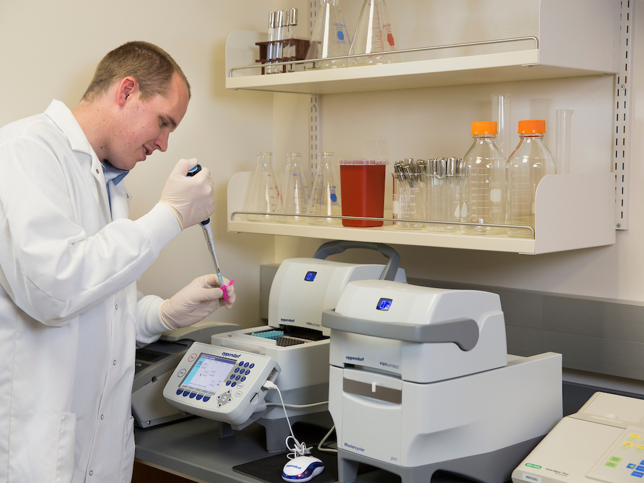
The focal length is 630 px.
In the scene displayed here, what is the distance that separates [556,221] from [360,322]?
538 millimetres

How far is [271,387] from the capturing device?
136cm

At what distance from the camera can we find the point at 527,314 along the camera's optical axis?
1.76 m

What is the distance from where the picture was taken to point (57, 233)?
1.11 metres

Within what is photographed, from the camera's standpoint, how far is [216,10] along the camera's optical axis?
7.08ft

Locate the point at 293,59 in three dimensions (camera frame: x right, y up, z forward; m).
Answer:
(-0.09, 0.56, 1.93)

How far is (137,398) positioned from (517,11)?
56.6 inches

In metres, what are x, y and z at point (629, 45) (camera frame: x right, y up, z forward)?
(0.76, 0.48, 1.57)

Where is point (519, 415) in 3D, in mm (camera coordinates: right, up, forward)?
(390, -345, 1256)

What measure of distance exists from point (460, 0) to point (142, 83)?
1.03 meters

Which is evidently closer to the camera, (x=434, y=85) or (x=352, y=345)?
(x=352, y=345)

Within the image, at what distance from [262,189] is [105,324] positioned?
0.88m

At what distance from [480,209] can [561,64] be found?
1.21 feet

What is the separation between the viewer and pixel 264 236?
7.83 feet

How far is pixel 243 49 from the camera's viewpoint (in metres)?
2.09

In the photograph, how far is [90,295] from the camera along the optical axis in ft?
3.73

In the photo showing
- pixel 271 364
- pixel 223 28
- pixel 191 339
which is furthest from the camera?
pixel 223 28

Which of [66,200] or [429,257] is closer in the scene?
[66,200]

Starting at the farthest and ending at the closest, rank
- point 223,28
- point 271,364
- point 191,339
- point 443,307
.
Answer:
1. point 223,28
2. point 191,339
3. point 271,364
4. point 443,307

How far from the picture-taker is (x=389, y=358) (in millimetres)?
1147

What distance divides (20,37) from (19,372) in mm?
962

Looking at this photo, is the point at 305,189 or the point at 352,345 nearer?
the point at 352,345

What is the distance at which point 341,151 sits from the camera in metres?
2.21
